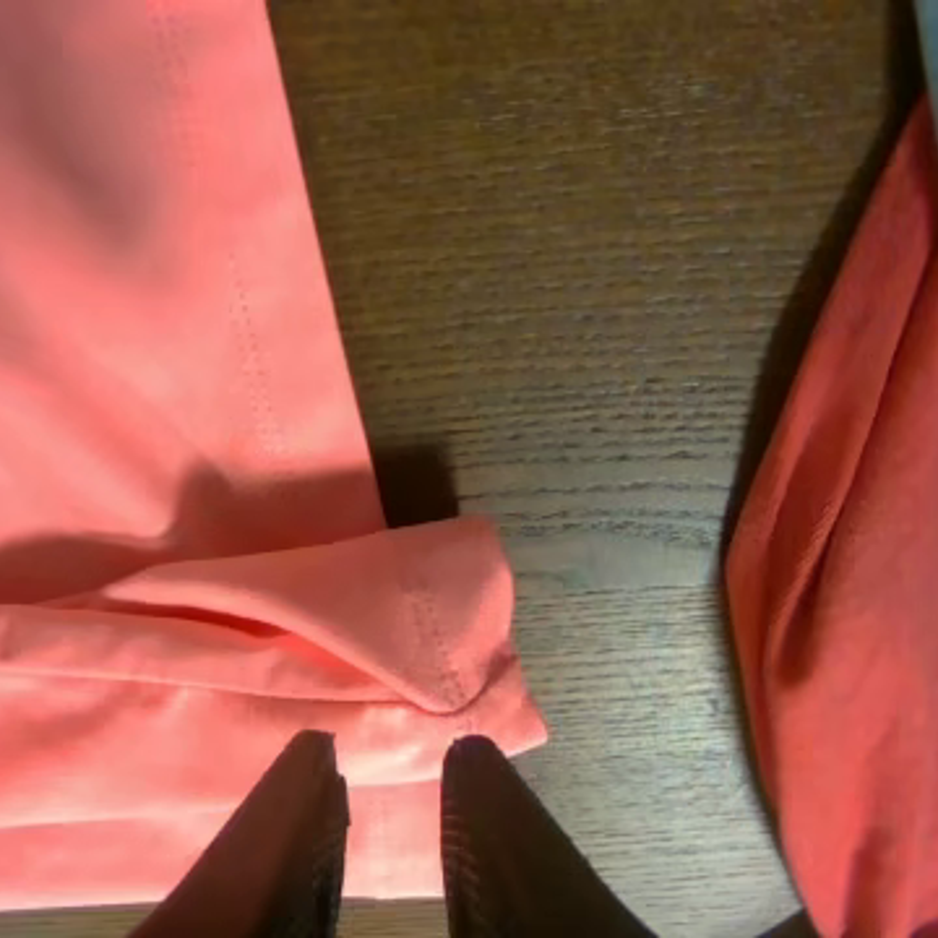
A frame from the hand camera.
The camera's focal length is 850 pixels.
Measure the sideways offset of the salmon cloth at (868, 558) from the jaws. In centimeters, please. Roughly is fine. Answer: 9 cm to the right
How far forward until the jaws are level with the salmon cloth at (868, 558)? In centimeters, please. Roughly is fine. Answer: 6 cm
